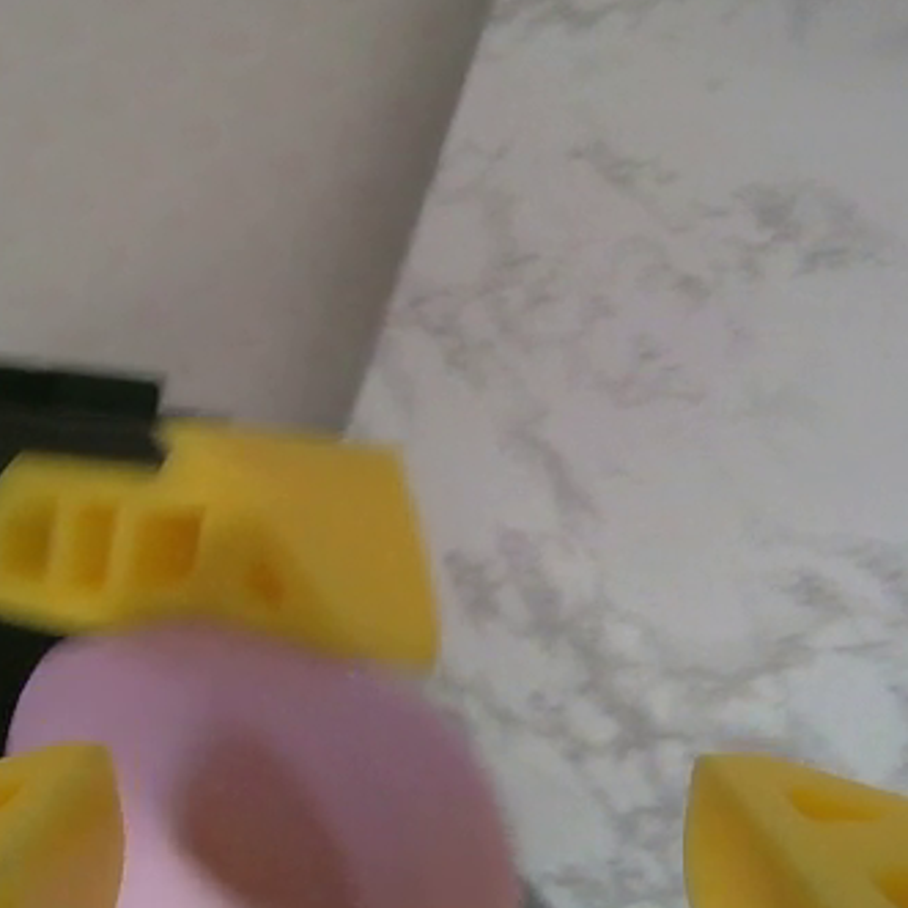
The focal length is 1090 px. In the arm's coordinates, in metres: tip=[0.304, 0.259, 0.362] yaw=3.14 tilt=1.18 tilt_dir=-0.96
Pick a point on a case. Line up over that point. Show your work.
Case: pixel (259, 840)
Spot straight below the gripper: (402, 792)
Offset right in the image ≈ -0.014 m
Offset up in the image ≈ -0.004 m
Image right, in the arm's axes = (cos(yaw), sin(yaw)) = (cos(3.14), sin(3.14)) = (-1.000, 0.002)
Image up, in the arm's axes = (-sin(yaw), cos(yaw)) = (-0.002, -1.000)
Move = offset right × image right + offset up × image up = -0.014 × (-1.000, 0.002) + (-0.004) × (-0.002, -1.000) = (0.014, 0.004) m
Goal = tip + move = (0.304, 0.259) + (0.014, 0.004) = (0.318, 0.263) m
Distance to move = √(0.014² + 0.004²) = 0.015 m
Already lined up (within 0.02 m)? 0.015 < 0.02, so yes
